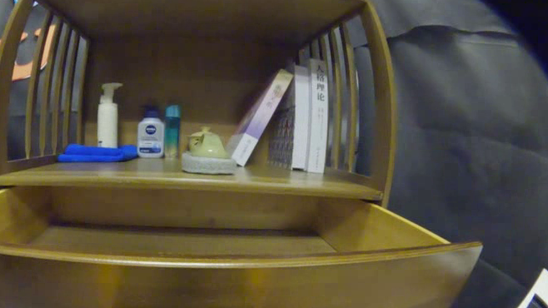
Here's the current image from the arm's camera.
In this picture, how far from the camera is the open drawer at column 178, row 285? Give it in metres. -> 0.111 m.
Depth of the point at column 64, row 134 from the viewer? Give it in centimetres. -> Roughly 44.7 cm.
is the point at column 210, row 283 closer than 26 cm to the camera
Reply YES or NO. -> YES
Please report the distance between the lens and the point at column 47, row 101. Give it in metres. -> That's 0.357 m.
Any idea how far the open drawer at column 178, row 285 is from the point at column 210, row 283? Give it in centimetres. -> My estimate is 1.6 cm.
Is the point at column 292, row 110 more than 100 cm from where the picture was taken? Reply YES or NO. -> NO
